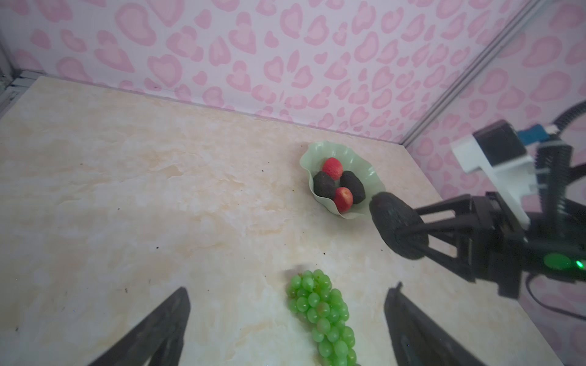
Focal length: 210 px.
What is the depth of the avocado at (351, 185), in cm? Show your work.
Real span ~ 8.1 cm
Edges: (342, 173), (362, 200)
Span in pixels = sqrt((362 - 342)**2 + (200 - 173)**2) = 34 px
Depth = focal length * real span / span in pixels = 210 * 8.1 / 34 = 50.0 cm
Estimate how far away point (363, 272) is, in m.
0.42
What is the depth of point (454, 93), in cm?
72.1
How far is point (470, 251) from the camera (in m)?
0.20
